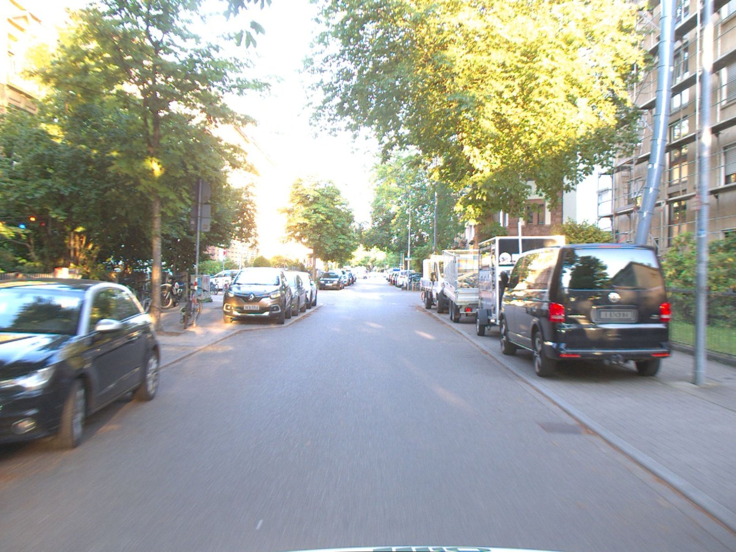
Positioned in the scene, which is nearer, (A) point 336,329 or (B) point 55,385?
(B) point 55,385

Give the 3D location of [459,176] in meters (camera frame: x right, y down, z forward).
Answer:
(3.56, -3.67, 28.75)

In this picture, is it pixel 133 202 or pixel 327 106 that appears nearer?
pixel 133 202

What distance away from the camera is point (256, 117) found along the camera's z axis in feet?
62.1

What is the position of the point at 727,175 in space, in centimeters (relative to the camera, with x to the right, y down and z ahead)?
(1252, -334, 2544)

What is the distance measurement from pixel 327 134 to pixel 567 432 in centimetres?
1857

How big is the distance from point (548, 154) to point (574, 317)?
15.9 meters

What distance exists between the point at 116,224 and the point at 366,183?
37.3 m

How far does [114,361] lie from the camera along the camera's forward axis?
25.2 feet

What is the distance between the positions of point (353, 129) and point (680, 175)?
1276 centimetres

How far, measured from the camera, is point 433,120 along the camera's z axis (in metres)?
25.5

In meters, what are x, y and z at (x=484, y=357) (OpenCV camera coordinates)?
(2.17, 1.44, 13.73)

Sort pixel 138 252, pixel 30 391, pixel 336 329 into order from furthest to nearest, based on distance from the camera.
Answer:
pixel 138 252
pixel 336 329
pixel 30 391

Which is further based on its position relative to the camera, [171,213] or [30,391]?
[171,213]

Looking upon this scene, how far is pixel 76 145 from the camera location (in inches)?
759

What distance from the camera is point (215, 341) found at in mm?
16782

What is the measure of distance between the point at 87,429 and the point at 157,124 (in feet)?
36.9

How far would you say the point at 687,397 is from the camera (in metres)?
9.36

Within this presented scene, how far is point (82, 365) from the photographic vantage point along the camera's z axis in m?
6.76

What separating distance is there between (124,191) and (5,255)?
7.89 meters

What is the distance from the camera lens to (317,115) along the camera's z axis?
24128 mm

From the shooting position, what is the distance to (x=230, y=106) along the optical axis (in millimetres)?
18211

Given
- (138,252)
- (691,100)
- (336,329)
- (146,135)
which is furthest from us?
(691,100)
